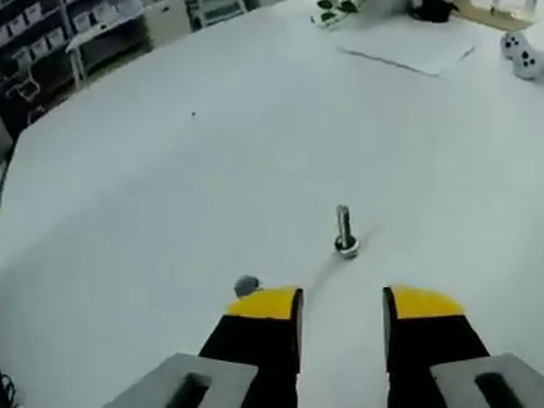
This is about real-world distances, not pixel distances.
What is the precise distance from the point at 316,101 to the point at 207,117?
7.26 inches

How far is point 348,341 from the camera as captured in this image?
215 millimetres

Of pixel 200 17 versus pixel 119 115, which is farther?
pixel 200 17

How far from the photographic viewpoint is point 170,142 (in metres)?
0.461

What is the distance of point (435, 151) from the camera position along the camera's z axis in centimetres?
32.2

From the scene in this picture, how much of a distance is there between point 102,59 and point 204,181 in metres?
3.725

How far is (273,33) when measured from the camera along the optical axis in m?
0.754

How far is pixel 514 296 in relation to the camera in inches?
7.42

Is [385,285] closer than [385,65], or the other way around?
[385,285]

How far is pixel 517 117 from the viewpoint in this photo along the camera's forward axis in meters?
0.323

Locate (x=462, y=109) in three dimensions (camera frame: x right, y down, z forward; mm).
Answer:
(275, -131, 360)

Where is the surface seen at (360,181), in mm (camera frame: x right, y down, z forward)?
(96, -23, 319)

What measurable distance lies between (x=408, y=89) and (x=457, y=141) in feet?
0.483

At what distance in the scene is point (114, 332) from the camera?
0.853ft

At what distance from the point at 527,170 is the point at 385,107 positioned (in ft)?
0.736

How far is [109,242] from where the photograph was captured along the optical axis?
34.5 cm

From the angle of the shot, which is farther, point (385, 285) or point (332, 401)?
point (385, 285)

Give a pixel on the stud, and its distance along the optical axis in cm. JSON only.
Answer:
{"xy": [346, 233], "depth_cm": 24.6}
